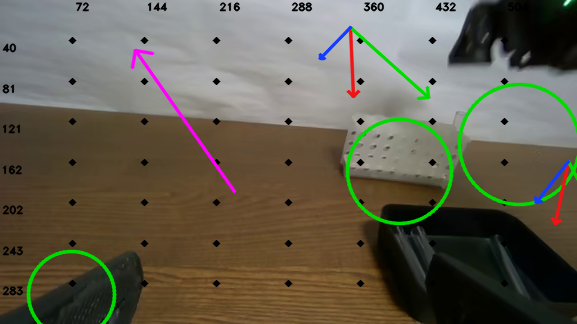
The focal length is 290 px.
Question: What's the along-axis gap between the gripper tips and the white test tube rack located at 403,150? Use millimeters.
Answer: 372 mm

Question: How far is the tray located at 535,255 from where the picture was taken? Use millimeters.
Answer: 337 mm

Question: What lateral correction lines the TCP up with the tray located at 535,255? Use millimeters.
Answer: 288 mm to the right

